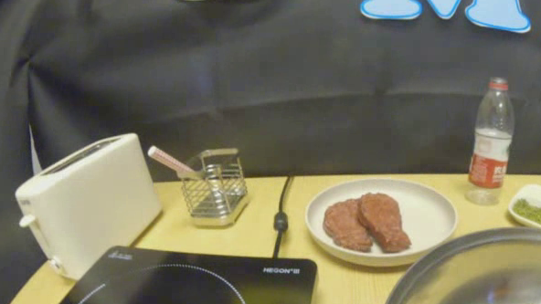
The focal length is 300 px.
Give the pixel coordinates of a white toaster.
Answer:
(87, 201)

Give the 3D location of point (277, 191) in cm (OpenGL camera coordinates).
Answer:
(1.2, -8.4, -55.4)

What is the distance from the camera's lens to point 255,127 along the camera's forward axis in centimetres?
60.5

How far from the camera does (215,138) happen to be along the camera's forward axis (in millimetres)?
631

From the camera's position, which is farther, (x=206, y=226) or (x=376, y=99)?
(x=376, y=99)

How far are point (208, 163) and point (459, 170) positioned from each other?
1.635 ft

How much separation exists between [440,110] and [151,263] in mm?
558

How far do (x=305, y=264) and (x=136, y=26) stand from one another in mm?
673

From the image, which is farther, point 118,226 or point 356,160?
point 356,160

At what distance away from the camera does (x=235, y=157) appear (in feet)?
1.63

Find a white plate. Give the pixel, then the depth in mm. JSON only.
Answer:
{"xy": [429, 214], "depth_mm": 371}

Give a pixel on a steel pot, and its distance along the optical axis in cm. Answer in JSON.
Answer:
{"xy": [539, 301], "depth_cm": 15.4}

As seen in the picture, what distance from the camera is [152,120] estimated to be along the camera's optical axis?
2.115 feet

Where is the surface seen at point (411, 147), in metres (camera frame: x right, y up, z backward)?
(0.278, 0.018, -0.535)

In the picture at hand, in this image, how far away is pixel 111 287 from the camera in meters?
0.26

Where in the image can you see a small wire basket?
(215, 187)

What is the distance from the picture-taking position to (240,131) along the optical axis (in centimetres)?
61.3

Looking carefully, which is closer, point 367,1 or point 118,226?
point 118,226

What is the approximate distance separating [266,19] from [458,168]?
0.53 m

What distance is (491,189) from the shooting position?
14.09 inches

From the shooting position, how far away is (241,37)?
0.56 m
